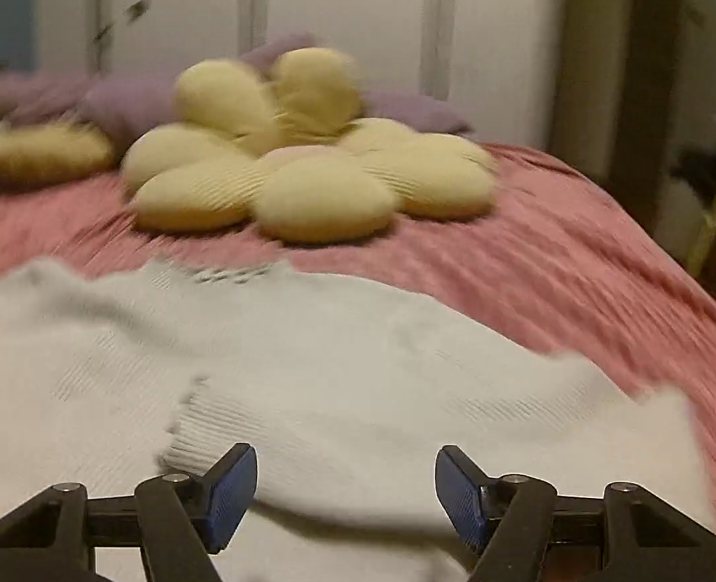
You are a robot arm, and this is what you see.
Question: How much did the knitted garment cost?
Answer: Can't tell from the photo

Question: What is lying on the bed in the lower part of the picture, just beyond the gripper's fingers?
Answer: A white knitted sweater

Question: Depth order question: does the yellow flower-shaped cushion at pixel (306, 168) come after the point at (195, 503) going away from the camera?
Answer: yes

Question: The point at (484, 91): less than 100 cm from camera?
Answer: no

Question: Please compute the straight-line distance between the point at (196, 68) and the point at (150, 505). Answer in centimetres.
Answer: 76.7 cm

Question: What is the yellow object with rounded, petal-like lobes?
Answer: A flower-shaped cushion

